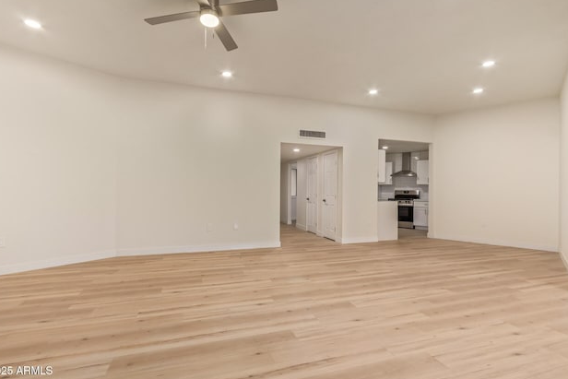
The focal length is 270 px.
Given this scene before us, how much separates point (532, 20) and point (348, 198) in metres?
3.92

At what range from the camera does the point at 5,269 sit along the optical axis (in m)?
3.57

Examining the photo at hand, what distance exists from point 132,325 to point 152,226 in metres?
2.82

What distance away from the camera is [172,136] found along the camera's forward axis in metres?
4.91

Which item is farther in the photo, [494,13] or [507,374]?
[494,13]

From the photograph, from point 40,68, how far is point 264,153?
363 centimetres

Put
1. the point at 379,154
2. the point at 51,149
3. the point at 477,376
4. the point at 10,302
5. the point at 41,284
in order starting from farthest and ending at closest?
the point at 379,154
the point at 51,149
the point at 41,284
the point at 10,302
the point at 477,376

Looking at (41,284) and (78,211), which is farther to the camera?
(78,211)

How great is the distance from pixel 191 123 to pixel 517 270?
230 inches

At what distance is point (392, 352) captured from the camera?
1900 mm

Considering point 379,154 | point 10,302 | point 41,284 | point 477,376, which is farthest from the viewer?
point 379,154

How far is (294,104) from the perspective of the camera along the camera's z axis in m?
5.66

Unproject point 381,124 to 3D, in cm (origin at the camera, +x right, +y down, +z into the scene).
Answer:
(228, -154, 635)

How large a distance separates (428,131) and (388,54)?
3.72 meters

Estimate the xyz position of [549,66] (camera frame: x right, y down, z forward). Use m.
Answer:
(4.02, -1.86, 4.12)

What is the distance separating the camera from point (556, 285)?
337cm

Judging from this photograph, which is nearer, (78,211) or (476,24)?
(476,24)

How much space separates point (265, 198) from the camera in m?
5.44

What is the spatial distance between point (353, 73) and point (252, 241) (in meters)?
3.56

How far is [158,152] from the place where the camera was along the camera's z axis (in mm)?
4833

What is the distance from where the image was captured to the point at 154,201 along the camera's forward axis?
481cm

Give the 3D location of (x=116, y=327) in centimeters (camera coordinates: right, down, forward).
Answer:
(-138, 114, 220)

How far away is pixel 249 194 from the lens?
536cm
